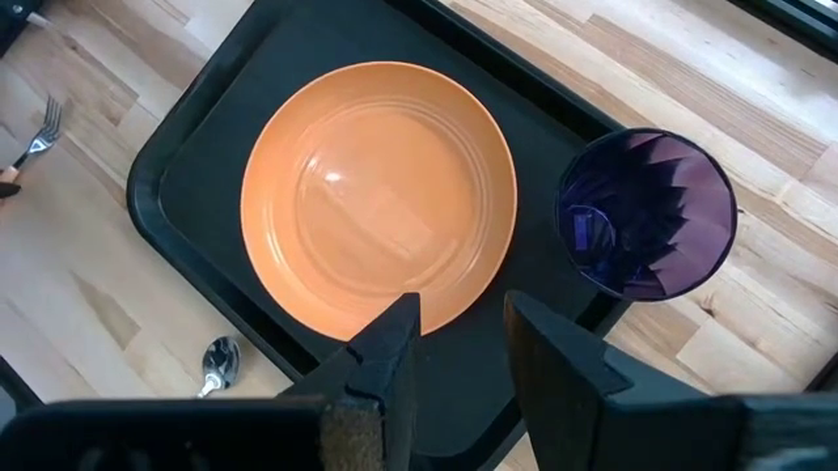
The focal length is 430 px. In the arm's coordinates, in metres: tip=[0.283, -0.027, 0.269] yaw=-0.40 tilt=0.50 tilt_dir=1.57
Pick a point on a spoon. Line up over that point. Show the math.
Spoon: pixel (223, 357)
Spot straight below the gripper: (503, 288)
Offset right in the image ≈ -0.263 m
Offset up in the image ≈ -0.068 m
Image right, in the arm's axes = (cos(yaw), sin(yaw)) = (cos(-0.40), sin(-0.40)) = (0.921, -0.389)
Image up, in the arm's axes = (-sin(yaw), cos(yaw)) = (0.389, 0.921)
Move = offset right · image right + offset up · image up = -0.263 · (0.921, -0.389) + (-0.068) · (0.389, 0.921) = (-0.269, 0.040) m
Goal = tip + move = (0.283, -0.027) + (-0.269, 0.040) = (0.014, 0.013) m
Length of the move = √((-0.269)² + 0.040²) = 0.272 m
Lined up before the move (within 0.02 m)? 0.272 ≥ 0.02, so no
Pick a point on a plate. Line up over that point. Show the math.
Plate: pixel (380, 191)
Spot straight below the gripper: (503, 288)
Offset right in the image ≈ -0.113 m
Offset up in the image ≈ 0.091 m
Image right, in the arm's axes = (cos(yaw), sin(yaw)) = (cos(-0.40), sin(-0.40)) = (0.921, -0.389)
Image up, in the arm's axes = (-sin(yaw), cos(yaw)) = (0.389, 0.921)
Move = offset right · image right + offset up · image up = -0.113 · (0.921, -0.389) + 0.091 · (0.389, 0.921) = (-0.069, 0.128) m
Goal = tip + move = (0.283, -0.027) + (-0.069, 0.128) = (0.214, 0.101) m
Length of the move = √((-0.069)² + 0.128²) = 0.145 m
Lined up before the move (within 0.02 m)? 0.145 ≥ 0.02, so no
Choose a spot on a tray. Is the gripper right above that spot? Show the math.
Tray: pixel (295, 38)
Spot straight below the gripper: (503, 288)
Offset right in the image ≈ -0.206 m
Offset up in the image ≈ 0.254 m
Image right, in the arm's axes = (cos(yaw), sin(yaw)) = (cos(-0.40), sin(-0.40)) = (0.921, -0.389)
Image up, in the arm's axes = (-sin(yaw), cos(yaw)) = (0.389, 0.921)
Move = offset right · image right + offset up · image up = -0.206 · (0.921, -0.389) + 0.254 · (0.389, 0.921) = (-0.091, 0.314) m
Goal = tip + move = (0.283, -0.027) + (-0.091, 0.314) = (0.192, 0.287) m
Length of the move = √((-0.091)² + 0.314²) = 0.327 m
Lined up (within 0.02 m)? 0.327 ≥ 0.02, so no
